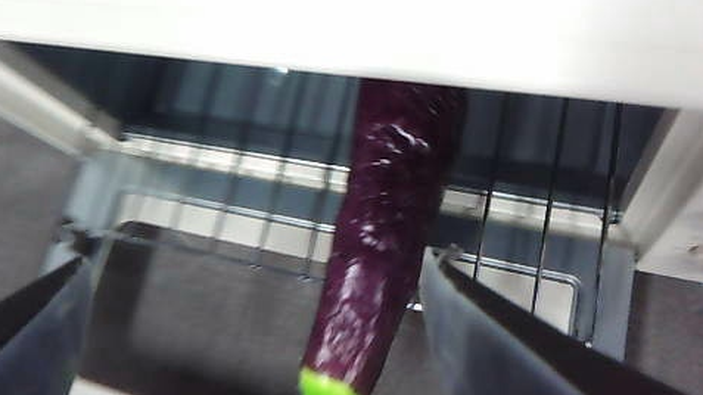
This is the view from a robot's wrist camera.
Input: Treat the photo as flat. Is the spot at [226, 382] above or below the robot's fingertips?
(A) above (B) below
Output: B
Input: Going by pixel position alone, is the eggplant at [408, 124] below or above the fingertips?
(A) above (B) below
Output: A
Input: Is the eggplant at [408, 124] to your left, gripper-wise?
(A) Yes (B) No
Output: B
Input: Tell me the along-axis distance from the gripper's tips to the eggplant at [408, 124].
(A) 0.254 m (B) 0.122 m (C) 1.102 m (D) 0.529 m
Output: B
